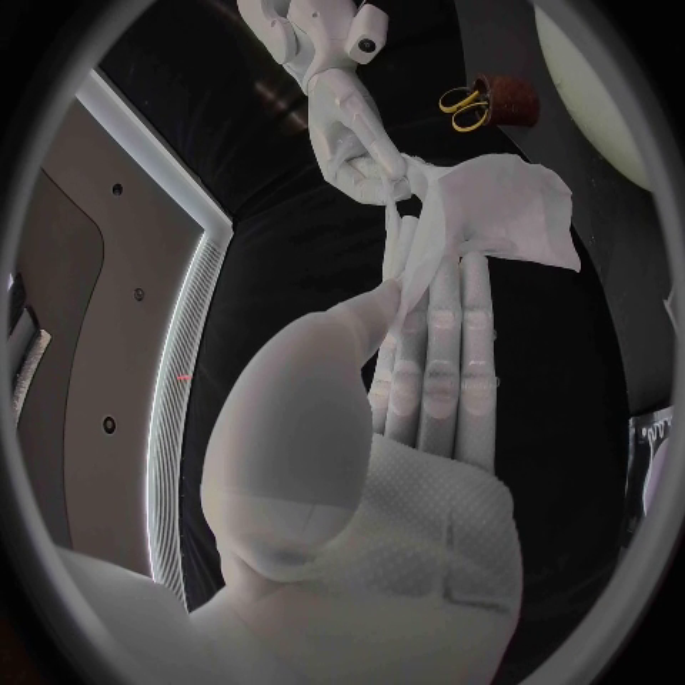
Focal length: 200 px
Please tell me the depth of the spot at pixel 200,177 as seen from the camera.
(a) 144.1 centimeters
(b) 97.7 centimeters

b

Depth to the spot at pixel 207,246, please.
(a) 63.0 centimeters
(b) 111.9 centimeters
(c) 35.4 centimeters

b

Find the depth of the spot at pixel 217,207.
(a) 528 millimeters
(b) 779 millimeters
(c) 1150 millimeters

c

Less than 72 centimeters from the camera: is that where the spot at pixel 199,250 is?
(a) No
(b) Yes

a

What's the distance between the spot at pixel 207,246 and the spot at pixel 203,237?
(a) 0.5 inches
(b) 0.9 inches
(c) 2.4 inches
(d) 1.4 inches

c

